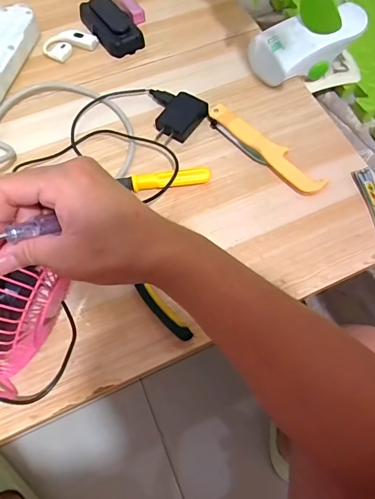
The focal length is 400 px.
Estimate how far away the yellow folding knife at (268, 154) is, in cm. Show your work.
Edges: (213, 107), (319, 191)
Physical size across the view ≈ 15.0 cm
Size in the image = √((319 - 213)² + (191 - 107)²) = 135 px
Depth = focal length · physical size / size in the image = 400 · 15.0 / 135 = 44.4 cm
